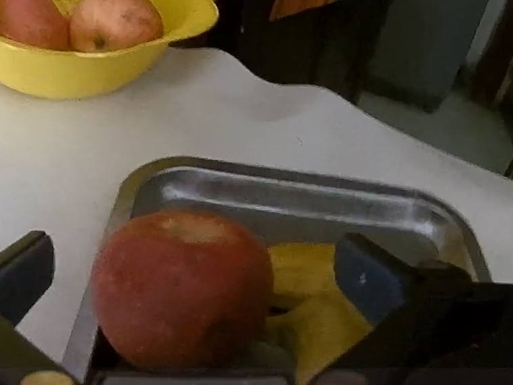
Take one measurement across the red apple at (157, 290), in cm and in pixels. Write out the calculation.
Real size ≈ 6.3 cm
Endpoints: (91, 290), (271, 290)
Apparent size = 271 - 91 = 180 px
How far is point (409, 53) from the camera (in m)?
1.696
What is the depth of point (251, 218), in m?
0.272
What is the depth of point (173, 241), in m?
0.169
